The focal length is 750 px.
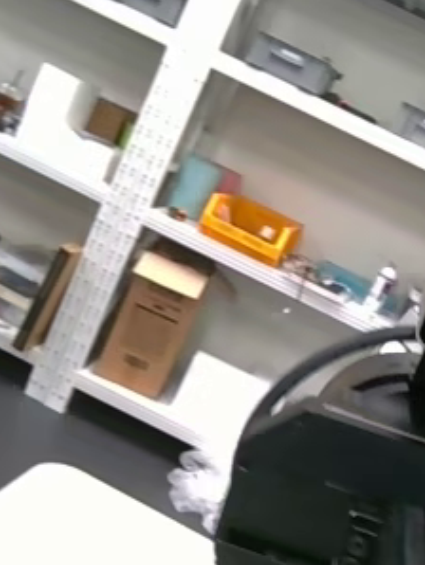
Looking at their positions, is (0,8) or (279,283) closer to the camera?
(279,283)

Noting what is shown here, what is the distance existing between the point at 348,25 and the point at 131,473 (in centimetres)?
190.5

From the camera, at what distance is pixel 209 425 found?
2.675 metres

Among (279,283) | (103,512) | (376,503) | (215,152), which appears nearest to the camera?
(376,503)

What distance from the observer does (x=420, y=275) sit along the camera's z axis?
2956mm

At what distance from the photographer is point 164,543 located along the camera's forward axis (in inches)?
36.48

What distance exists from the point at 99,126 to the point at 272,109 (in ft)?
2.243

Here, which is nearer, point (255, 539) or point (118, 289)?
point (255, 539)

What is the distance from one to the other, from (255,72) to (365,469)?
249.5cm

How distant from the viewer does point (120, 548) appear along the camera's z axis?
876 millimetres

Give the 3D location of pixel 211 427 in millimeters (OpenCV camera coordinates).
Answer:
(-2, 526, 2675)

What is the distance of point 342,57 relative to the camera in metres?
2.993

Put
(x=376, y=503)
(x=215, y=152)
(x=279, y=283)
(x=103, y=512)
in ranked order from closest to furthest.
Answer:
(x=376, y=503) → (x=103, y=512) → (x=279, y=283) → (x=215, y=152)

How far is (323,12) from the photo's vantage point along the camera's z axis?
118.26 inches

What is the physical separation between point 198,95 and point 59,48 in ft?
2.586

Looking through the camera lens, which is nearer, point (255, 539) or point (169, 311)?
point (255, 539)

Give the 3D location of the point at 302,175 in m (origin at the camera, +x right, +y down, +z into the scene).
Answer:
(0.369, -0.433, 3.049)

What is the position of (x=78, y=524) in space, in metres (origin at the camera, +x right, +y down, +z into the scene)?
(-0.159, 0.290, 0.889)

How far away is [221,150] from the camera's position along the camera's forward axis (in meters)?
3.121

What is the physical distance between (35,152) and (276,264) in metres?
0.959

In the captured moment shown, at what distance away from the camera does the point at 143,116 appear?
2669 mm

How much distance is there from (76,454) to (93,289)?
594 millimetres

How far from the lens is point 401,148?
2.497 metres
